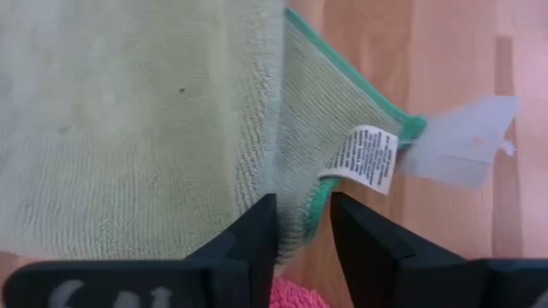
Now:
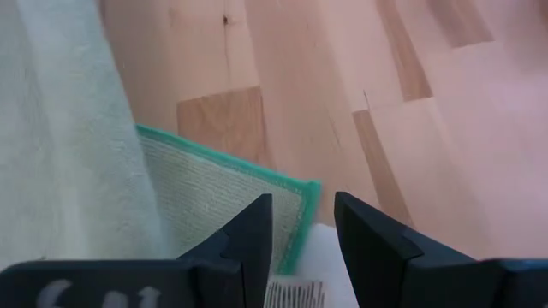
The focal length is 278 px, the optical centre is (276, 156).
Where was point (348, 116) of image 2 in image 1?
[490, 37]
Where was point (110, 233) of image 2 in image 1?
[250, 77]
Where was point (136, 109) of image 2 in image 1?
out of view
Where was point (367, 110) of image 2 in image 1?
[511, 38]
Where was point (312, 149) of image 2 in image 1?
[447, 58]
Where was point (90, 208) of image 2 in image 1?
[233, 47]
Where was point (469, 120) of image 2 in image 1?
out of view
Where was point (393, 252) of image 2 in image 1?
on the gripper
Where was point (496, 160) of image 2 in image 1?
out of view
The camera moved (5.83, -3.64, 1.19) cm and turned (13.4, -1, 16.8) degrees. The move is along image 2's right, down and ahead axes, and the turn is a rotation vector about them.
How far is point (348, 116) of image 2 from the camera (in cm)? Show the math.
In image 1: (490, 37)
Lens distortion: small
Corrected for the turn = (490, 37) rotated by (-13.4, 1, -16.8) degrees = (447, 55)
Disparity in x = 447 - 348 = 99 px
Pixels from centre = 447 - 276 = 171 px
Depth = (focal length * move right - pixels from centre * move ahead) / disparity = (278 * 5.83 - 171 * 1.19) / 99 = (1620.74 - 203.49) / 99 = 1417.25 / 99 = 14.3 cm
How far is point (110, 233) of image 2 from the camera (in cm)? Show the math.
In image 1: (250, 77)
Lens distortion: small
Corrected for the turn = (250, 77) rotated by (-13.4, 1, -16.8) degrees = (244, 153)
Disparity in x = 244 - 110 = 134 px
Pixels from centre = 244 - 276 = -32 px
Depth = (focal length * move right - pixels from centre * move ahead) / disparity = (278 * 5.83 - (-32) * 1.19) / 134 = (1620.74 - (-38.08)) / 134 = 1658.82 / 134 = 12.4 cm
